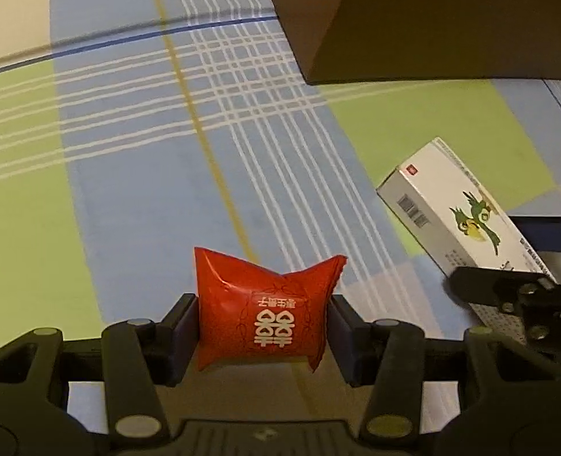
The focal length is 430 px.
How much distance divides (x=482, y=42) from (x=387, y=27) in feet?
0.264

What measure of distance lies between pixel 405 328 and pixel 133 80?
7.39 inches

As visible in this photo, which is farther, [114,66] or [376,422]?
[114,66]

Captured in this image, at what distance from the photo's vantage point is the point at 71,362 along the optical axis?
0.089 m

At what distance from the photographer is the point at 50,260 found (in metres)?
0.170

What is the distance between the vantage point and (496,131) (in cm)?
26.5

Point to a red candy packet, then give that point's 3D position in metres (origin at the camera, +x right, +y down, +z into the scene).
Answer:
[260,309], at (-0.007, 0.028, 0.143)

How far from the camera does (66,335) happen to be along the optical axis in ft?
0.524

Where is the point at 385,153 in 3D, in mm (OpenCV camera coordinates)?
(59, -41, 234)

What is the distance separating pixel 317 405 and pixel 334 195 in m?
0.102

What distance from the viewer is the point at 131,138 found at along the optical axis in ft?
0.661

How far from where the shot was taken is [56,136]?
19.2cm

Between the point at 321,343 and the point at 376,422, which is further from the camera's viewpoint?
the point at 321,343

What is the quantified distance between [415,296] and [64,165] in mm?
183

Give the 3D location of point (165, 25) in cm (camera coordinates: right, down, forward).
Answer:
(-6.9, -12.2, 23.3)

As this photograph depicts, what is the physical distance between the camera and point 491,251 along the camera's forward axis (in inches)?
7.48

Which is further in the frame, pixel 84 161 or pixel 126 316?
pixel 84 161

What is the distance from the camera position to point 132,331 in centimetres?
10.2
